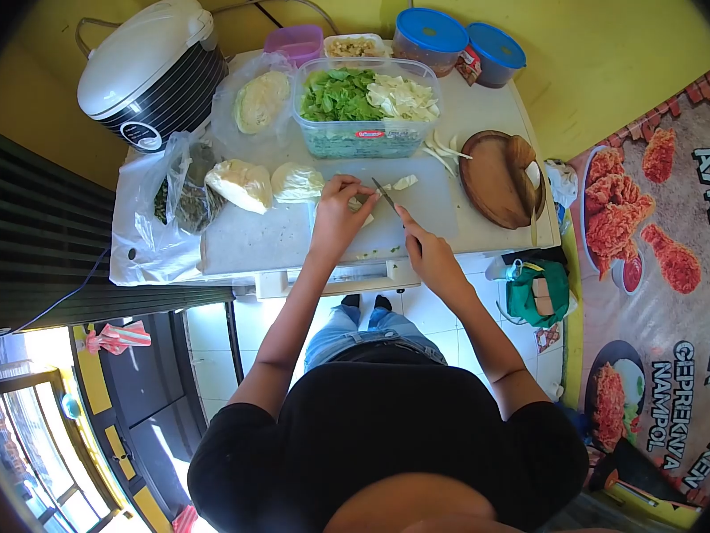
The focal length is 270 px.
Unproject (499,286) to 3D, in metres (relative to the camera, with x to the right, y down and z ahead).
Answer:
(0.806, 0.115, 1.373)

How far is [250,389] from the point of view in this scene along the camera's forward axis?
0.31 m

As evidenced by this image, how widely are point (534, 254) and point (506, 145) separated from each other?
3.727 feet

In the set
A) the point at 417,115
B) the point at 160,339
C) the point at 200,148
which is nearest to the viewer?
the point at 417,115

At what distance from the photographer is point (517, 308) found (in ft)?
4.23

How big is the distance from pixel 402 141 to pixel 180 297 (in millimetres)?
877

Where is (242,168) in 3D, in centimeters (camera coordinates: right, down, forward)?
(-16.7, -14.4, 36.1)

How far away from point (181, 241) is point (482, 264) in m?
1.46

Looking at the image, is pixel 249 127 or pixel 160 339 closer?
pixel 249 127

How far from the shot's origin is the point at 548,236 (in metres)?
0.45

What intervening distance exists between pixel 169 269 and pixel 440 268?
44.6cm

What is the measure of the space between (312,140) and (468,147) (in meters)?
0.27

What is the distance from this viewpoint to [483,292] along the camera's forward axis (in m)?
1.42

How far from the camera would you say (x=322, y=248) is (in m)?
0.38

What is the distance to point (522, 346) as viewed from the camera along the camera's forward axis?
137.8 cm

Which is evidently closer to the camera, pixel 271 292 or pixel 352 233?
pixel 352 233

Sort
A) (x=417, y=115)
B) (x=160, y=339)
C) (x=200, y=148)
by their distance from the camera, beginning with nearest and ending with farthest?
1. (x=417, y=115)
2. (x=200, y=148)
3. (x=160, y=339)

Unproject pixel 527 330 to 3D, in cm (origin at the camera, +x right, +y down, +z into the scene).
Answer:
(103.6, 38.9, 137.1)

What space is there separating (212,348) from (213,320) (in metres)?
0.16

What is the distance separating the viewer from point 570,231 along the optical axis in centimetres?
126.6

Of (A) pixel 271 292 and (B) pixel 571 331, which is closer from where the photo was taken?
(A) pixel 271 292

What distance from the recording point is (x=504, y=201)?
1.423 ft

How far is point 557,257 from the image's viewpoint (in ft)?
4.25
